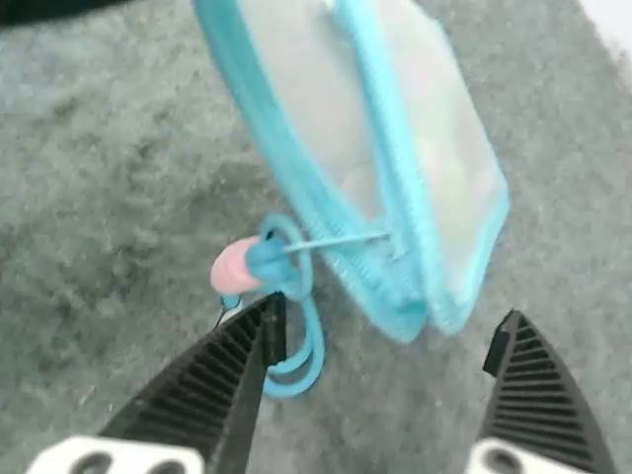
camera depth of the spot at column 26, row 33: 0.216m
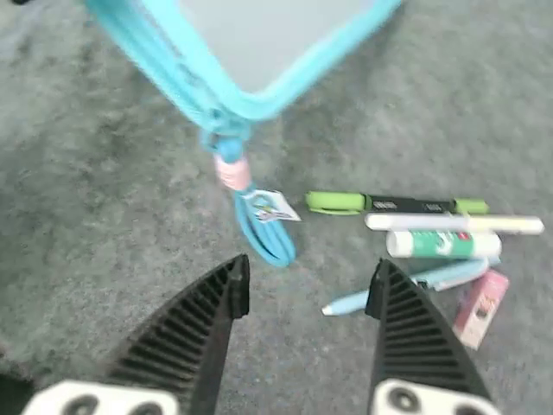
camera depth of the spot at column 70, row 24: 0.265m
